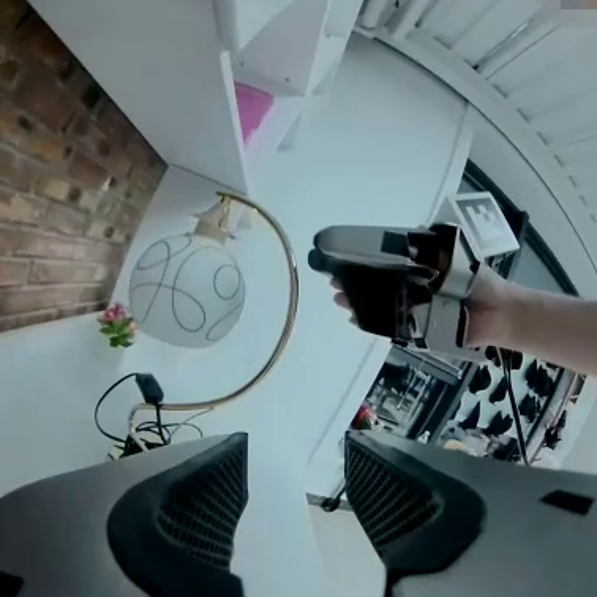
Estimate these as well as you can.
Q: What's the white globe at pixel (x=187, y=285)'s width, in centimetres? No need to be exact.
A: 12 centimetres.
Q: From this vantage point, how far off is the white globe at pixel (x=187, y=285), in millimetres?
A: 206 millimetres.
